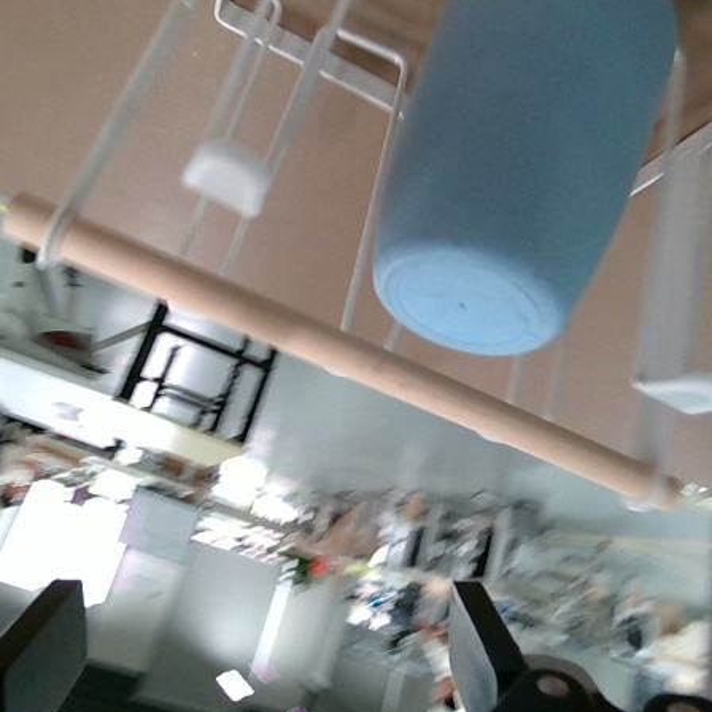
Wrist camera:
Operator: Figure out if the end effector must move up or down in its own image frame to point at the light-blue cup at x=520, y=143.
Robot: up
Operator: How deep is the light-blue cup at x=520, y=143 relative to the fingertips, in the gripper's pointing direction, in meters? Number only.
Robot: 0.010
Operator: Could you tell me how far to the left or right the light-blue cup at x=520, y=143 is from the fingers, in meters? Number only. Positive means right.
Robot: 0.066
